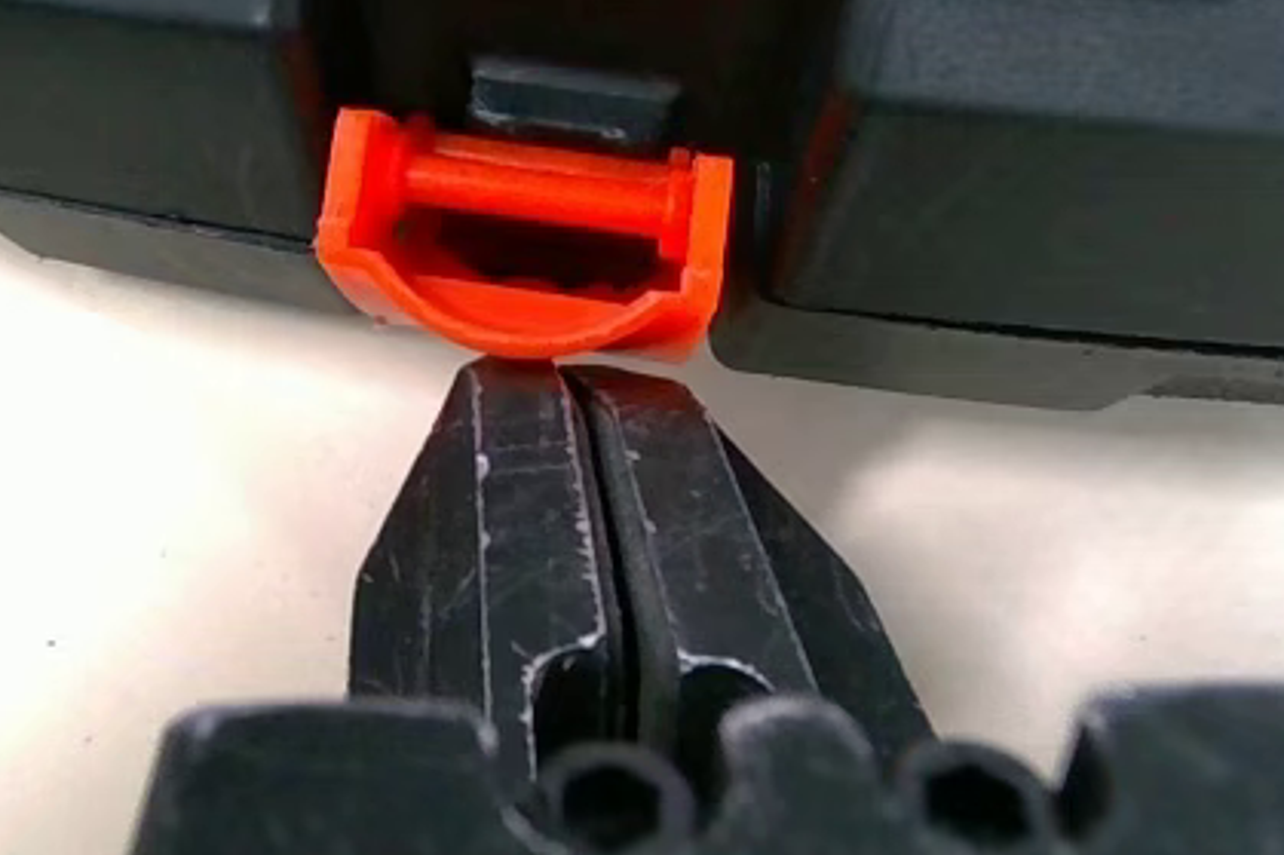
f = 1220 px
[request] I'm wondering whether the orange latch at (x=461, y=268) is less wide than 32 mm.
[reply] yes
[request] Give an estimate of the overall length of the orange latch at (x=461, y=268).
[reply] That's around 25 mm.
